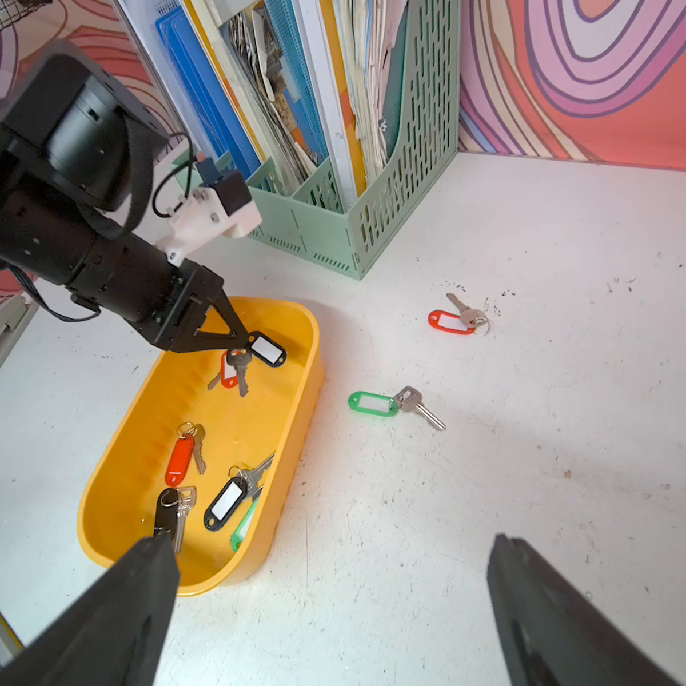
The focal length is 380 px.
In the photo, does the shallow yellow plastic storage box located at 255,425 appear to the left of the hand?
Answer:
yep
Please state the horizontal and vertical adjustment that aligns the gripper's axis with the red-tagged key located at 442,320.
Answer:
right: 108 millimetres; down: 76 millimetres
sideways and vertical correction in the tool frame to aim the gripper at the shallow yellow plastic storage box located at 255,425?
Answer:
left: 87 millimetres; down: 158 millimetres
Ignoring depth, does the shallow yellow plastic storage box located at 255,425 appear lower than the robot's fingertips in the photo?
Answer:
nope
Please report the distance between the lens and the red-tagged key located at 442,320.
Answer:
411 millimetres
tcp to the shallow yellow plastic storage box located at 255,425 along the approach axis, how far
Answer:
253 millimetres
